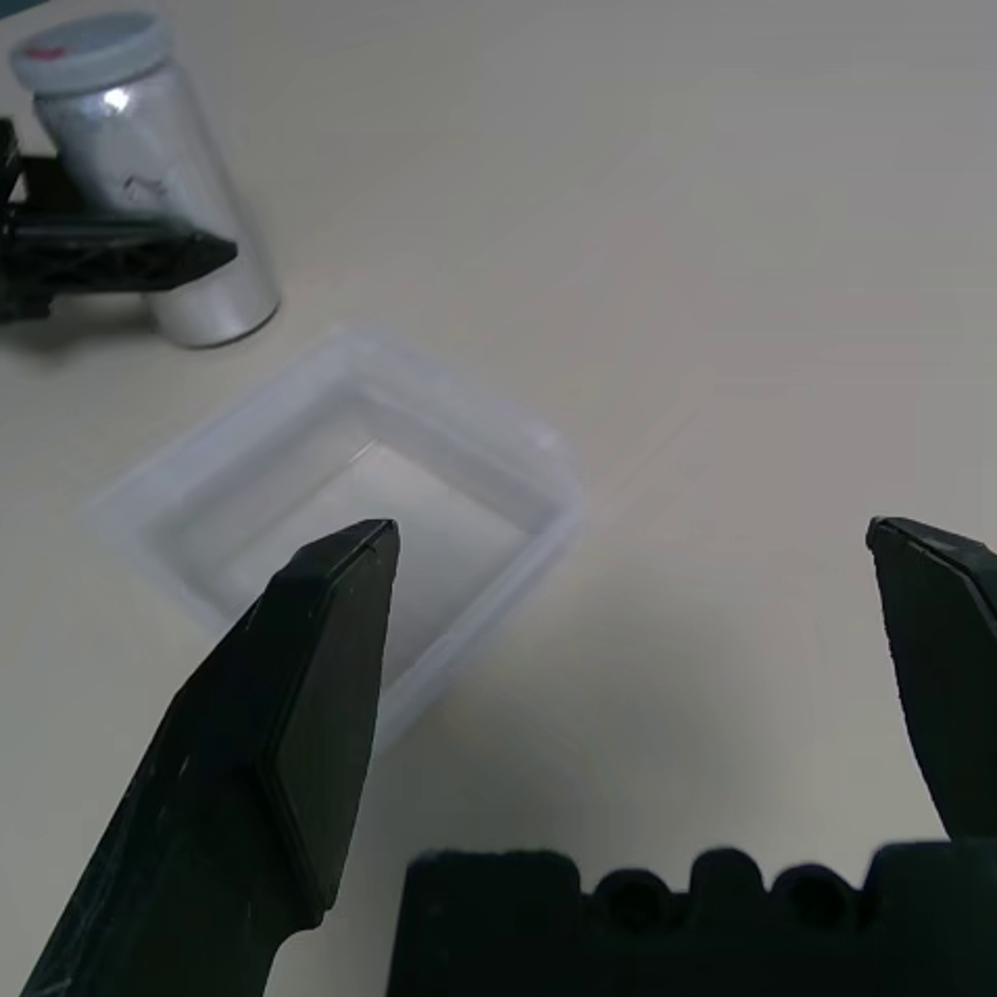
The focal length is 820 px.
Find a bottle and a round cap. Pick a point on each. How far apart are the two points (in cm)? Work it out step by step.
Bottle: pixel (115, 105), depth ≈ 29.3 cm
Round cap: pixel (92, 53), depth ≈ 28.5 cm
Gap in the image plane ≈ 1.5 cm
Depth gap = 29.3 − 28.5 = 0.8 cm
Total distance = √(gap in the image plane² + depth gap²) = √(1.5² + 0.8²) = 1.7 cm
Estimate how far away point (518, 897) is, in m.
0.06
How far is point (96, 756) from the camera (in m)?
0.23
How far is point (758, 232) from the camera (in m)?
0.38
